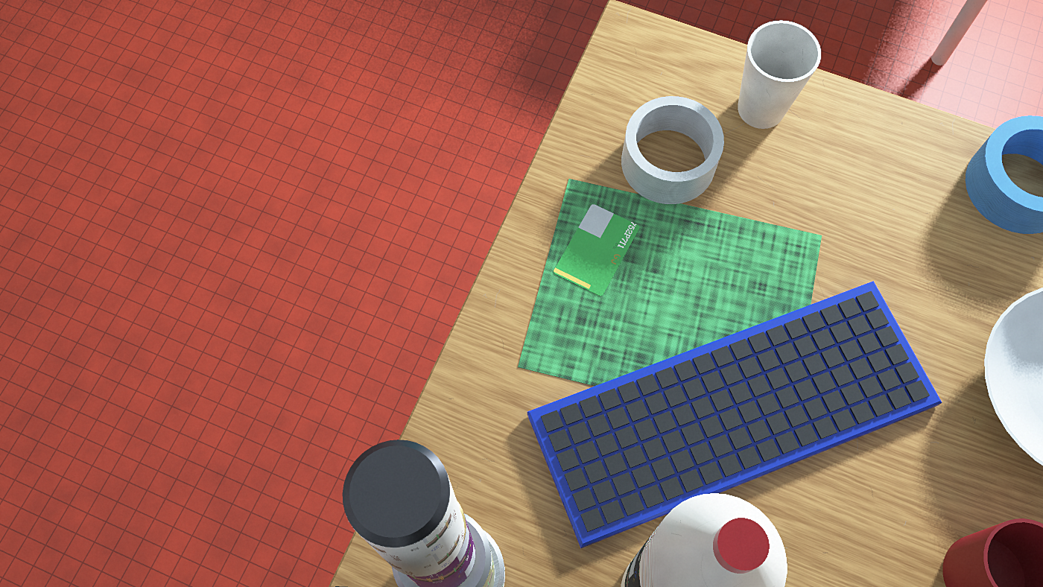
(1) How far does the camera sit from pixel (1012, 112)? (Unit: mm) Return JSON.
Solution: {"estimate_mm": 1756}
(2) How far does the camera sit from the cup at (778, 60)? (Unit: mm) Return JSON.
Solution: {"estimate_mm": 1015}
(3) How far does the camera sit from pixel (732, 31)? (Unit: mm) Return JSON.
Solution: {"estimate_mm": 1821}
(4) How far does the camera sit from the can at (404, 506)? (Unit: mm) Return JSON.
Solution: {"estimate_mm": 487}
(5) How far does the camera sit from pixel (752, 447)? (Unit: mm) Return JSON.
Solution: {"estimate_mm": 899}
